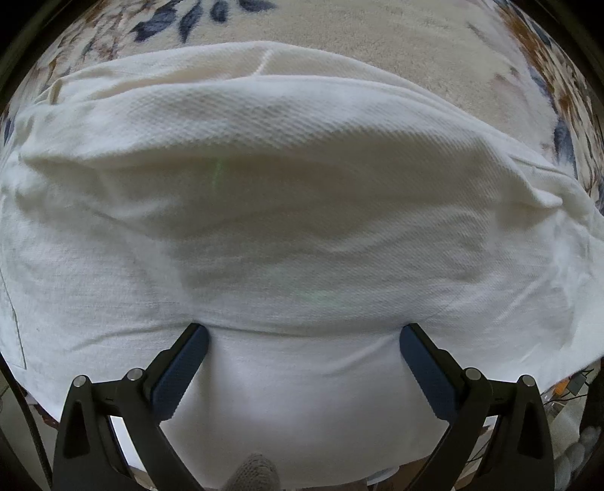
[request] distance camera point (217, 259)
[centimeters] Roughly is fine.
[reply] ~8 centimeters
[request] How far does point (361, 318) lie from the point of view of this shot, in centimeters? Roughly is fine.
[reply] ~9 centimeters
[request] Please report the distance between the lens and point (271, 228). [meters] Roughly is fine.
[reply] ~0.08 meters
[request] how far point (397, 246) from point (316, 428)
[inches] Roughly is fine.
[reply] ~4 inches
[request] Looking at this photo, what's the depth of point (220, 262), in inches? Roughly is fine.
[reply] ~3 inches
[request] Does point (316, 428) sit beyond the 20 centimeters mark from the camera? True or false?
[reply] false
